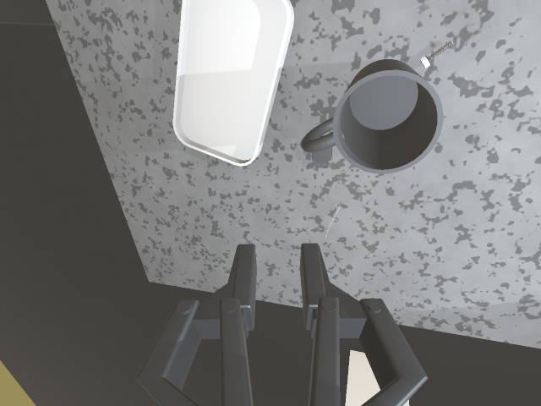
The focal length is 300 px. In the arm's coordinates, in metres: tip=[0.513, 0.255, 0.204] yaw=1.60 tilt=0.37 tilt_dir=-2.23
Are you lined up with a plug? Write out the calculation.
Plug: at (322, 157)
Going straight down, the gripper lands at: (336, 128)
Error right in the picture ≈ -0.012 m
Error up in the picture ≈ -0.029 m
Picture right, in the arm's axes = (cos(yaw), sin(yaw)) = (cos(1.60), sin(1.60)) = (-0.029, 1.000)
Picture up, in the arm's axes = (-sin(yaw), cos(yaw)) = (-1.000, -0.029)
Move = error right × picture right + error up × picture up = -0.012 × (-0.029, 1.000) + (-0.029) × (-1.000, -0.029) = (0.029, -0.011) m
New position = tip + move = (0.513, 0.255) + (0.029, -0.011) = (0.542, 0.244) m
Distance to move = √(0.029² + (-0.011)²) = 0.031 m
Lined up (within 0.02 m)? 0.031 ≥ 0.02, so no
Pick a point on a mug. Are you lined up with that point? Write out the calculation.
Mug: at (382, 119)
Going straight down, the gripper lands at: (336, 128)
Error right in the picture ≈ 0.042 m
Error up in the picture ≈ 0.013 m
Picture right, in the arm's axes = (cos(yaw), sin(yaw)) = (cos(1.60), sin(1.60)) = (-0.029, 1.000)
Picture up, in the arm's axes = (-sin(yaw), cos(yaw)) = (-1.000, -0.029)
Move = error right × picture right + error up × picture up = 0.042 × (-0.029, 1.000) + 0.013 × (-1.000, -0.029) = (-0.014, 0.042) m
New position = tip + move = (0.513, 0.255) + (-0.014, 0.042) = (0.499, 0.297) m
Distance to move = √((-0.014)² + 0.042²) = 0.044 m
Lined up (within 0.02 m)? 0.044 ≥ 0.02, so no
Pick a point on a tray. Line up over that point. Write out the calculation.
Tray: at (229, 74)
Going straight down, the gripper lands at: (336, 128)
Error right in the picture ≈ -0.115 m
Error up in the picture ≈ 0.051 m
Picture right, in the arm's axes = (cos(yaw), sin(yaw)) = (cos(1.60), sin(1.60)) = (-0.029, 1.000)
Picture up, in the arm's axes = (-sin(yaw), cos(yaw)) = (-1.000, -0.029)
Move = error right × picture right + error up × picture up = -0.115 × (-0.029, 1.000) + 0.051 × (-1.000, -0.029) = (-0.048, -0.116) m
New position = tip + move = (0.513, 0.255) + (-0.048, -0.116) = (0.465, 0.139) m
Distance to move = √((-0.048)² + (-0.116)²) = 0.126 m
Already lined up (within 0.02 m)? 0.126 ≥ 0.02, so no
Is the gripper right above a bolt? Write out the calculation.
Bolt: at (434, 55)
Going straight down, the gripper lands at: (336, 128)
Error right in the picture ≈ 0.075 m
Error up in the picture ≈ 0.067 m
Picture right, in the arm's axes = (cos(yaw), sin(yaw)) = (cos(1.60), sin(1.60)) = (-0.029, 1.000)
Picture up, in the arm's axes = (-sin(yaw), cos(yaw)) = (-1.000, -0.029)
Move = error right × picture right + error up × picture up = 0.075 × (-0.029, 1.000) + 0.067 × (-1.000, -0.029) = (-0.069, 0.073) m
New position = tip + move = (0.513, 0.255) + (-0.069, 0.073) = (0.444, 0.328) m
Distance to move = √((-0.069)² + 0.073²) = 0.100 m
Lined up (within 0.02 m)? 0.100 ≥ 0.02, so no
